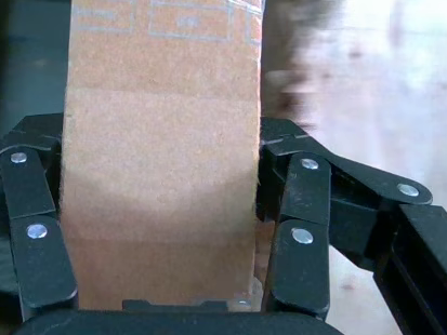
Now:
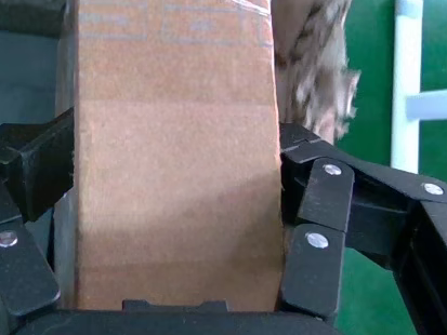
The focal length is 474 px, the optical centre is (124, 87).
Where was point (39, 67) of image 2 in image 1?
hidden
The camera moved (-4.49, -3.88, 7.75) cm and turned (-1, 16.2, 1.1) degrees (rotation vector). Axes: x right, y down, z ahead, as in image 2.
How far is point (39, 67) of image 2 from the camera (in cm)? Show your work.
Match in image 1: hidden, so can't triangulate
Depth ≈ 36.0 cm
